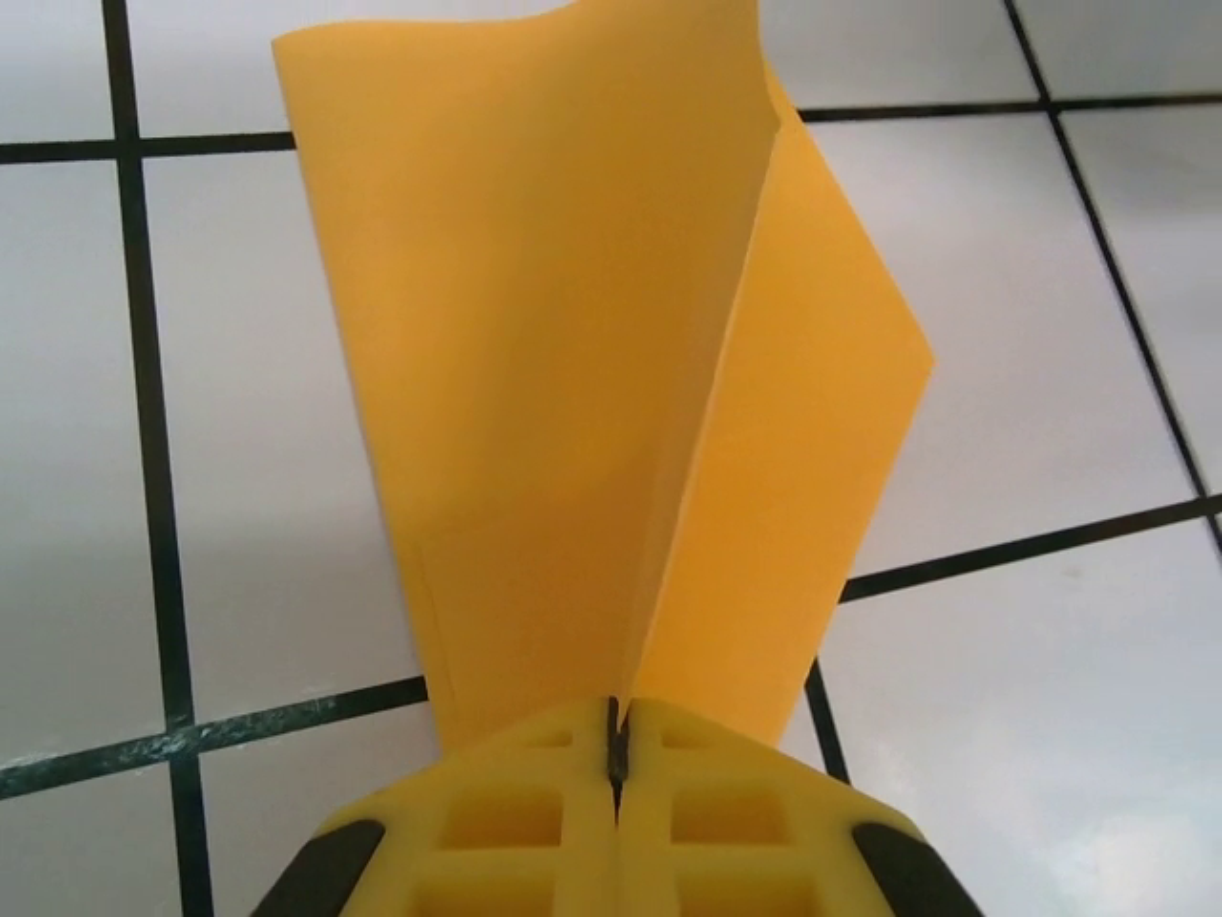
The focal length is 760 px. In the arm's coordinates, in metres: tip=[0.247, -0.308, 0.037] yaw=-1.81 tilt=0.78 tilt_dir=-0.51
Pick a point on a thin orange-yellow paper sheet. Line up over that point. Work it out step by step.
Thin orange-yellow paper sheet: at (638, 362)
Going straight down, the gripper lands at: (570, 725)
Gap right in the picture ~ 0.011 m
Gap up in the picture ~ 0.063 m
Picture right, in the arm's axes = (cos(yaw), sin(yaw)) = (cos(-1.81), sin(-1.81)) = (-0.237, -0.972)
Picture up, in the arm's axes = (-sin(yaw), cos(yaw)) = (0.972, -0.237)
Move = gap right * picture right + gap up * picture up = 0.011 * (-0.237, -0.972) + 0.063 * (0.972, -0.237) = (0.059, -0.026) m
Target = tip + move = (0.247, -0.308) + (0.059, -0.026) = (0.306, -0.334) m
Length of the move = sqrt(0.059**2 + (-0.026)**2) = 0.064 m
Already lined up (within 0.02 m)? 0.064 >= 0.02, so no
